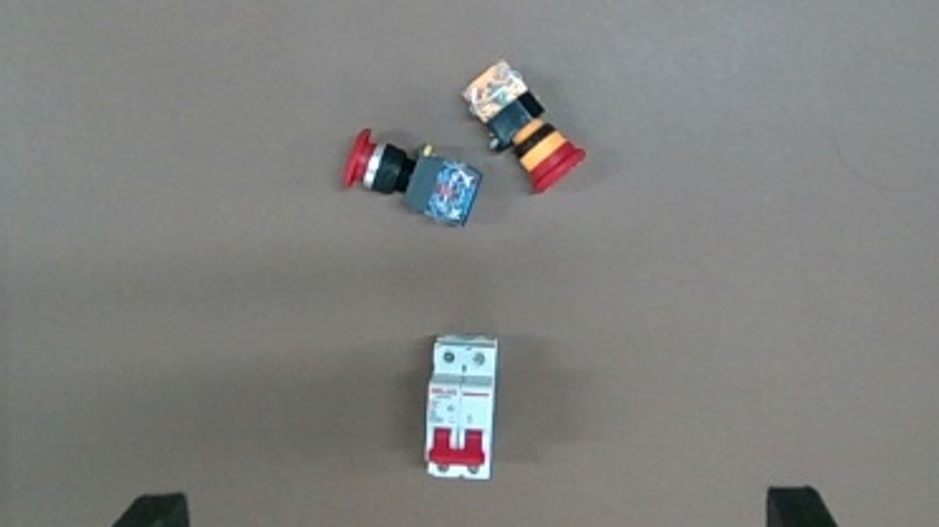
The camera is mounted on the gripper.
> Tell me if the white breaker is wider than 3 in. (yes/no)
no
> In the real world, how long is the white breaker in inches?
3.1
